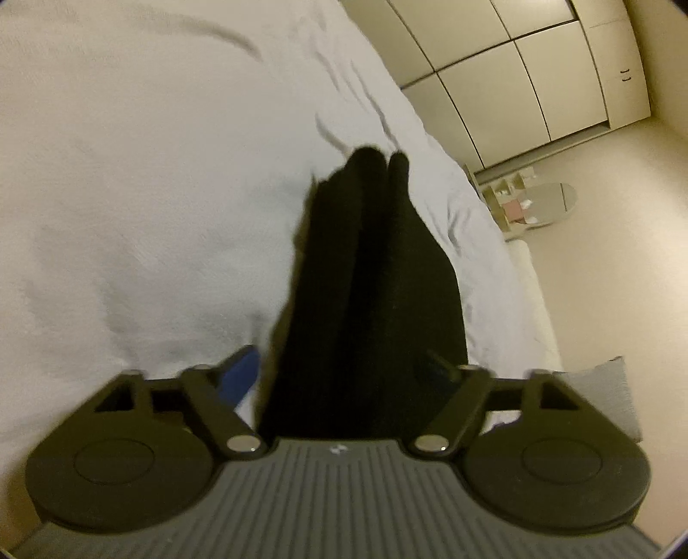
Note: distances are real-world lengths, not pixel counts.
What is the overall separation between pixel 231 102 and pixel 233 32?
0.107 m

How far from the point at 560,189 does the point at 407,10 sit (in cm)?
155.2

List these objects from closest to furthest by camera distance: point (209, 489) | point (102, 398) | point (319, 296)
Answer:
point (209, 489) < point (102, 398) < point (319, 296)

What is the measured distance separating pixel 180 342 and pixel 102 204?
63 millimetres

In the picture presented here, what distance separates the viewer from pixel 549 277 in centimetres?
151.1

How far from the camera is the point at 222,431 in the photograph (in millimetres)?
64

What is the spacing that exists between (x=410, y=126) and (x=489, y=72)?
141.8 centimetres

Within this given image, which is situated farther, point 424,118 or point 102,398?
point 424,118

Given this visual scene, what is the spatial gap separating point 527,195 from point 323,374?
2261 millimetres

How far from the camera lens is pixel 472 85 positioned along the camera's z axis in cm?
173.5

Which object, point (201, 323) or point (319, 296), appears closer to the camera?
point (201, 323)

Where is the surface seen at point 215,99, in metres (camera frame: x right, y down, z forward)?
(-0.082, -0.116, 0.177)

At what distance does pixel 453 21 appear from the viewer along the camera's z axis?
1434mm

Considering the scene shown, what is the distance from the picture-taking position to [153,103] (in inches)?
5.10

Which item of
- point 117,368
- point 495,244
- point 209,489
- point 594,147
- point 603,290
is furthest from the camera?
point 594,147

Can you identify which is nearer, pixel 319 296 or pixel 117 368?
pixel 117 368

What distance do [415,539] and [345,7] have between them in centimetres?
222.5

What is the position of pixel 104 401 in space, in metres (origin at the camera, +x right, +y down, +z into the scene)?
(-0.066, 0.035, 0.066)

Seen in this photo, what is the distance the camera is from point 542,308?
4.361 ft

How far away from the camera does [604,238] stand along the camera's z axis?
1399mm

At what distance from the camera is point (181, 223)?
12.9 centimetres

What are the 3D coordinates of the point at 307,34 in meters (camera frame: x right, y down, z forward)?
(-0.050, -0.375, 0.391)

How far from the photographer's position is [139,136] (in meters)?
0.119
